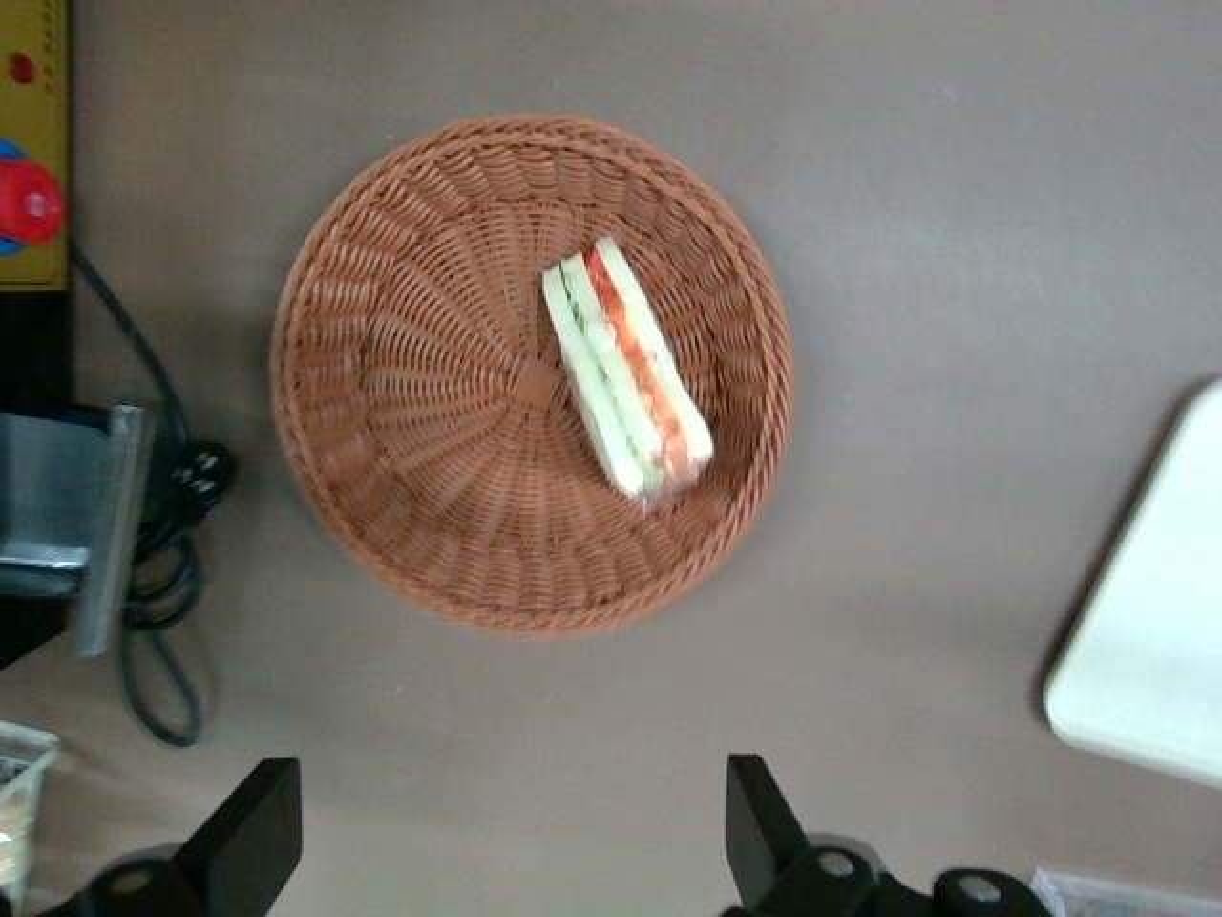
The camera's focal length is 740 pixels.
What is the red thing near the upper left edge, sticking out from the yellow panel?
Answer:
It is a large red push button.
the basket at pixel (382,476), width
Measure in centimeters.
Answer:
28.8
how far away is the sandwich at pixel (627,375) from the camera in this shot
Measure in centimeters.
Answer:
37.2
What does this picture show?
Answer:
A wrapped sandwich lies in a woven basket on a grey-brown surface, with a black cable and a yellow panel with a red button to the left, a white object to the right, and black gripper fingers at the bottom.
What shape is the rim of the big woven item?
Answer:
Its rim is round.
